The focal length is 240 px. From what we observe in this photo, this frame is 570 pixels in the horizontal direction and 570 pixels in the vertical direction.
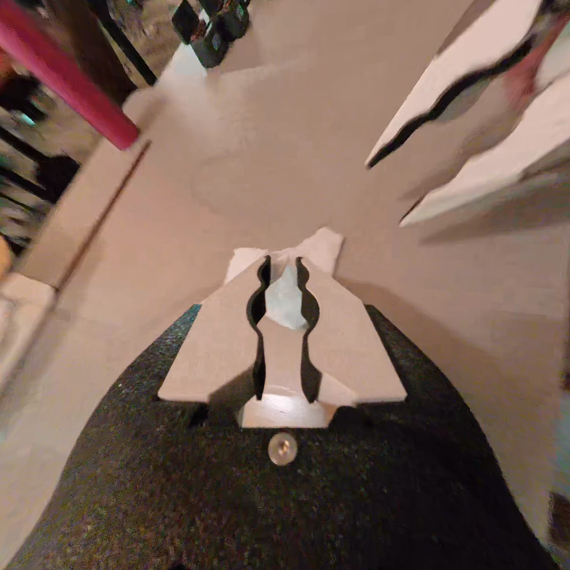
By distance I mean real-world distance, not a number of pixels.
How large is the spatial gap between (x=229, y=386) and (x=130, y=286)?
334 mm

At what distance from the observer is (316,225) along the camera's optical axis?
0.874 ft

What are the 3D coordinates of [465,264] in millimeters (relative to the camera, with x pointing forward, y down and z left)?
(203, -18, -153)

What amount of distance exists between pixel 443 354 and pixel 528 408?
5.6cm

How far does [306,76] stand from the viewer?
0.361m

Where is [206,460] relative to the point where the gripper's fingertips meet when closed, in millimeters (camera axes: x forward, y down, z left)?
(-104, 50, 16)

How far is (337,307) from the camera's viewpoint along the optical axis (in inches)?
3.77

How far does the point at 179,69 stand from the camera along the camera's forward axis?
22.57 inches

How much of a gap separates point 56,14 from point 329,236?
4.311ft

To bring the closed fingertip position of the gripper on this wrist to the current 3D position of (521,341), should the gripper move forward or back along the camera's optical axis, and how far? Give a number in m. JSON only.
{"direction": "forward", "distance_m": 0.022}

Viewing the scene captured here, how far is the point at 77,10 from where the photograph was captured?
2.757ft

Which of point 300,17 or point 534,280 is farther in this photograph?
point 300,17

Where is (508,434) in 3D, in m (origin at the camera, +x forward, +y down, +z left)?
(0.161, 0.100, -0.150)

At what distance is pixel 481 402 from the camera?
171mm

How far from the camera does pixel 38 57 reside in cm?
34.3

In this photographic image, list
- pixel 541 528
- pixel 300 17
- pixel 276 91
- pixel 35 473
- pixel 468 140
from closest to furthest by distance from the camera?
pixel 541 528 < pixel 468 140 < pixel 35 473 < pixel 276 91 < pixel 300 17

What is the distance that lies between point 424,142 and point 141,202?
16.25 inches

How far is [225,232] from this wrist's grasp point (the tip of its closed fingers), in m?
0.182

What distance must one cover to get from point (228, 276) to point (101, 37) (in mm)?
1357

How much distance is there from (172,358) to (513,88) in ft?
0.886

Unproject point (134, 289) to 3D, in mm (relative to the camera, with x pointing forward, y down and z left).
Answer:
(328, 7, 206)

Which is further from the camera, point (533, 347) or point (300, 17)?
point (300, 17)

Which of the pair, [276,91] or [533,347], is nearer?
[533,347]

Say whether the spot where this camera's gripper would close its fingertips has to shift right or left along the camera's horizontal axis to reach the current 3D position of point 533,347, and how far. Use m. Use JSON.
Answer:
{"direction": "right", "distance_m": 0.177}

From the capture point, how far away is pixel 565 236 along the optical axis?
18.6cm

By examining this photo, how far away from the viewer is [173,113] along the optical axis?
1.518 feet

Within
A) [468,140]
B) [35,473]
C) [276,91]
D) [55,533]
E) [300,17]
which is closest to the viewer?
[55,533]
